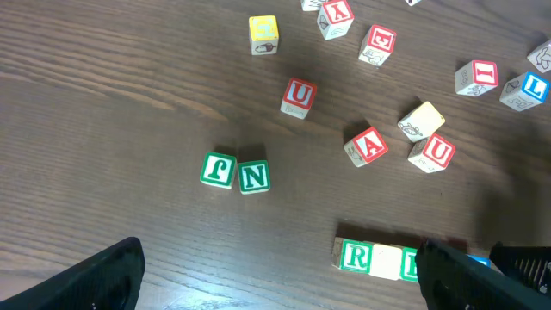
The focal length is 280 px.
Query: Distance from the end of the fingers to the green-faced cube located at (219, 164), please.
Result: Around 188 millimeters.
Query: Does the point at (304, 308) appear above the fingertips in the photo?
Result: No.
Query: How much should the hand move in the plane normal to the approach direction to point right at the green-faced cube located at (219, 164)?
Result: Left by 56 millimeters; down by 56 millimeters.
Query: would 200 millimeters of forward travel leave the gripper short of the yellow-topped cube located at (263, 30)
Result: Yes.
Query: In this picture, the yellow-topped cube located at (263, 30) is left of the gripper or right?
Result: Left.
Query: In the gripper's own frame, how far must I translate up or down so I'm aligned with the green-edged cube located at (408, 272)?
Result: Down by 147 millimeters.
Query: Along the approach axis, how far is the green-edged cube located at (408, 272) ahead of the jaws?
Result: Around 121 millimeters.
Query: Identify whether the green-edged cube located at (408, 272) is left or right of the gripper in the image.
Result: Right.
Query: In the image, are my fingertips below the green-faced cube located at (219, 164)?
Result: Yes.
